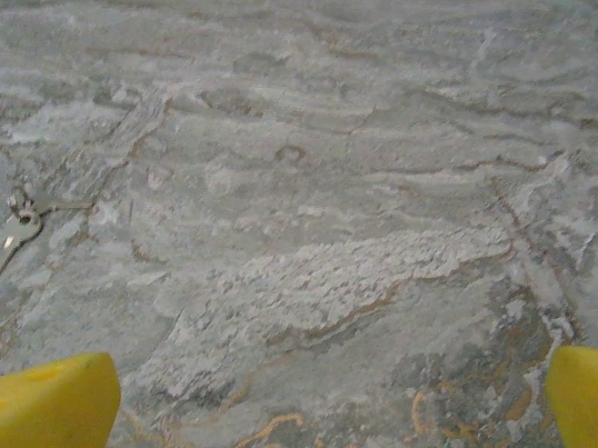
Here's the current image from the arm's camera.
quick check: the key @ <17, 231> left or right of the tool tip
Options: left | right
left
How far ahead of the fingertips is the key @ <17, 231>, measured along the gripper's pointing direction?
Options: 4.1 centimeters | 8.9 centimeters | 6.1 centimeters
8.9 centimeters
